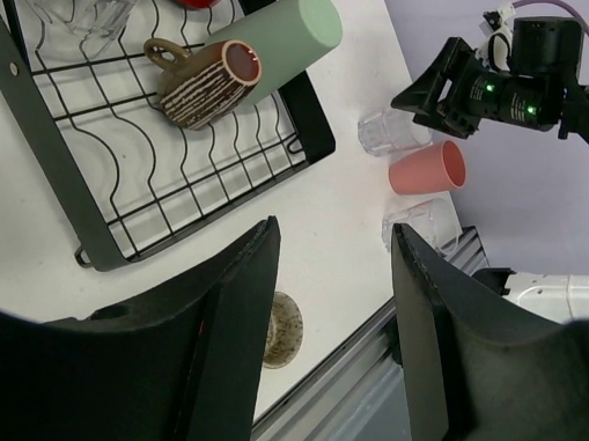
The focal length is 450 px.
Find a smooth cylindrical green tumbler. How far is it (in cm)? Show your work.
Position in the image: (291, 34)
Endpoints: (261, 9), (298, 74)
Size in pixels = sqrt((298 - 261)**2 + (74 - 9)**2) = 75 px
True size ~ 7.0 cm
Distance = focal length * true size / size in pixels = 450 * 7.0 / 75 = 42.0 cm
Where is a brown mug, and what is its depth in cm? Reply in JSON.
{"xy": [204, 83], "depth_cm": 38.4}
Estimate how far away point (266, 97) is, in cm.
54.2
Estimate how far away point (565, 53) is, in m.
0.47
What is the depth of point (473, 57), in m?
0.55
